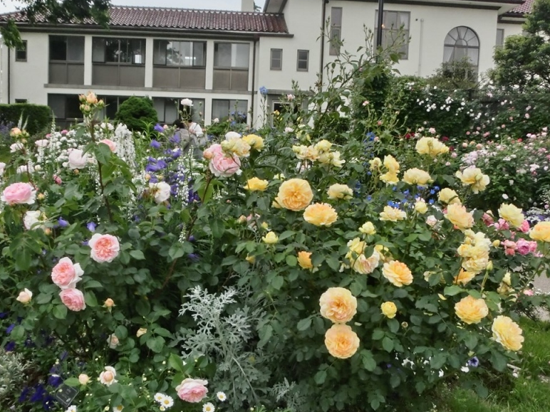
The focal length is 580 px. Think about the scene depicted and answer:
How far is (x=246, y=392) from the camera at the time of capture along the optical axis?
2097 mm

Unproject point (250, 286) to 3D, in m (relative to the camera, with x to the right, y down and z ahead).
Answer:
(-0.10, 0.32, 2.32)

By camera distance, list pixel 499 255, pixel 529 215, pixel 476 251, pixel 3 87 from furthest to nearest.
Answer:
pixel 3 87, pixel 529 215, pixel 499 255, pixel 476 251

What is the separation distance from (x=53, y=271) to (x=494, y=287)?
5.42 ft

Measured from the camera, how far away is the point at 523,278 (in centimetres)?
285

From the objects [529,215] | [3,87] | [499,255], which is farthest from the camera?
[3,87]

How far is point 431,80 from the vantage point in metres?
17.6

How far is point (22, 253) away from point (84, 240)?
0.26 metres

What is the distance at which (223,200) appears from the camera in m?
2.34

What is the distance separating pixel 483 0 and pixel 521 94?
12883mm

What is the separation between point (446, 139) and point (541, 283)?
273 inches

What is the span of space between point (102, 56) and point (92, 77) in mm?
976

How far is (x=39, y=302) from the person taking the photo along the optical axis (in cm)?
198

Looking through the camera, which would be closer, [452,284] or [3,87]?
[452,284]

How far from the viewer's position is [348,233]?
1949 mm

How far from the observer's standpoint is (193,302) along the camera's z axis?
2.21 m

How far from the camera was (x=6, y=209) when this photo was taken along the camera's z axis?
2349 millimetres

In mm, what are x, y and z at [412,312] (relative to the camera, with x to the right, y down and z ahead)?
(449, 349, 1894)

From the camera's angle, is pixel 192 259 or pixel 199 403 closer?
pixel 199 403

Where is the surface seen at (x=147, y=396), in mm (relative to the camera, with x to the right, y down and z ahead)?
(-426, 639, 1918)

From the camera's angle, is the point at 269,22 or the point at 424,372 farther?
the point at 269,22

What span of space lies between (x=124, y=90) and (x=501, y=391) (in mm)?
23315

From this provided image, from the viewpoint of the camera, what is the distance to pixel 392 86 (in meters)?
4.59
